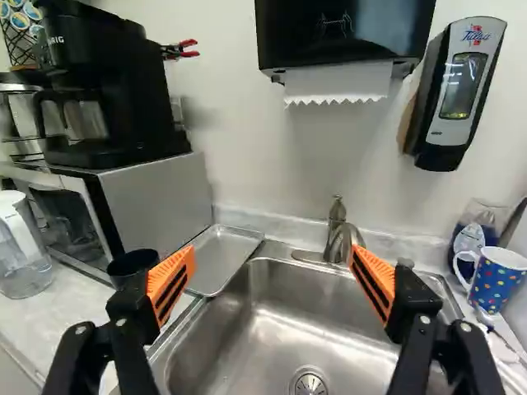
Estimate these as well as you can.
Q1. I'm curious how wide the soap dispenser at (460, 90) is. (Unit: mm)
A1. 142mm

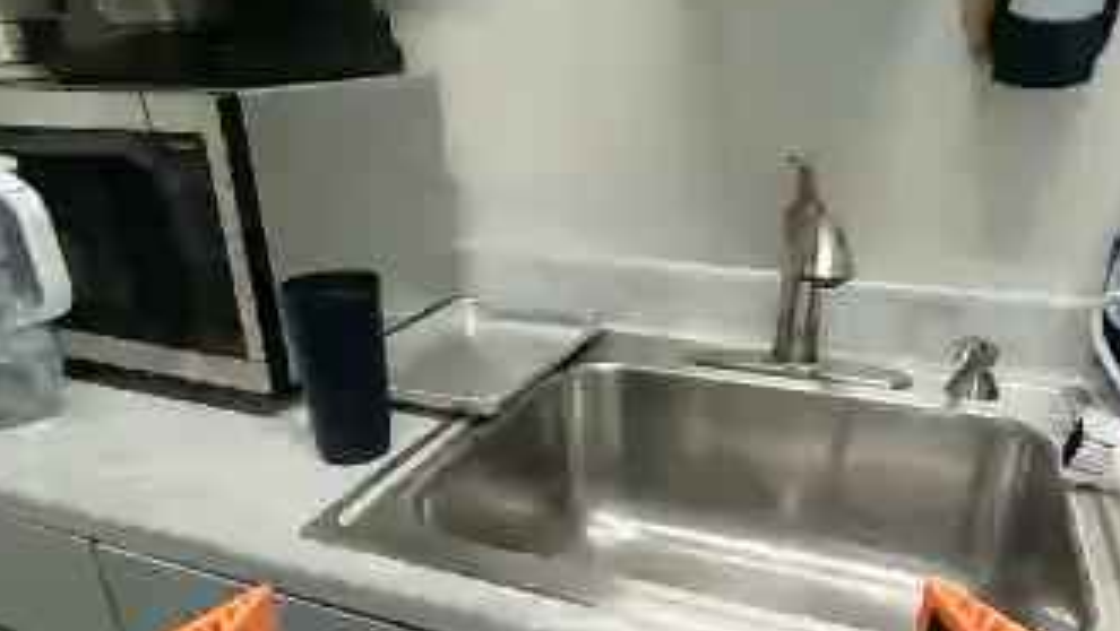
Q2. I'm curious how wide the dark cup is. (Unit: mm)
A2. 76mm

